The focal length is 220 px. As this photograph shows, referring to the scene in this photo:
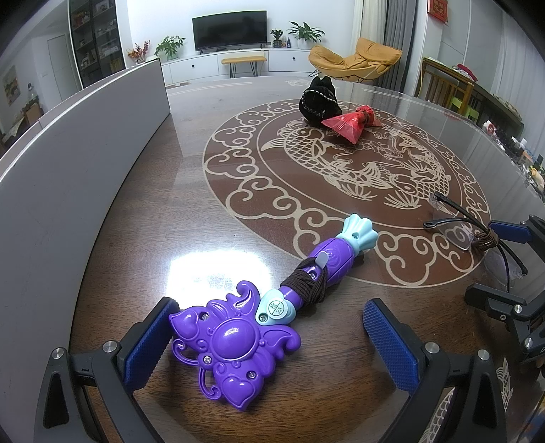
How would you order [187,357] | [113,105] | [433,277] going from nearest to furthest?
[187,357] < [433,277] < [113,105]

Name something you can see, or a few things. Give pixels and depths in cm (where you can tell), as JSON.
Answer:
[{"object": "grey curved panel", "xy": [63, 162]}, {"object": "purple toy wand", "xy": [240, 332], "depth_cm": 8.4}, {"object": "glasses", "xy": [482, 236]}]

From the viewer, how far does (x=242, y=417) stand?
0.245 ft

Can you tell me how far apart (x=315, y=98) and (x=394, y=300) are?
226mm

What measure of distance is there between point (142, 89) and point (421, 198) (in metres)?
0.344

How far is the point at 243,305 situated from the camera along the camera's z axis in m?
0.097

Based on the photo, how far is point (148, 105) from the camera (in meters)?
0.231

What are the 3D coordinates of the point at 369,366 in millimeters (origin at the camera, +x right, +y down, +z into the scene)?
(54, 77, 90)

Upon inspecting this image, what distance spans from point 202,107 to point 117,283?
307mm

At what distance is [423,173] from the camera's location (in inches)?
7.78

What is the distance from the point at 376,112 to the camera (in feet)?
1.009

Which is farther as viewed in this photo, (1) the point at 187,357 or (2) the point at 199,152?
(2) the point at 199,152

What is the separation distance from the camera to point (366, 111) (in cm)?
24.1

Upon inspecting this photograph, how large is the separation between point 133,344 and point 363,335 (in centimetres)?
11.5

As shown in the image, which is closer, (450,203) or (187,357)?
(187,357)

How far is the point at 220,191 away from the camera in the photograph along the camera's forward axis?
175mm

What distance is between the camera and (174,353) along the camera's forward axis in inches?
3.46

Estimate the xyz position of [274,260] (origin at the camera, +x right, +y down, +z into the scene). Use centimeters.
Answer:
(0.1, 2.4, 13.4)
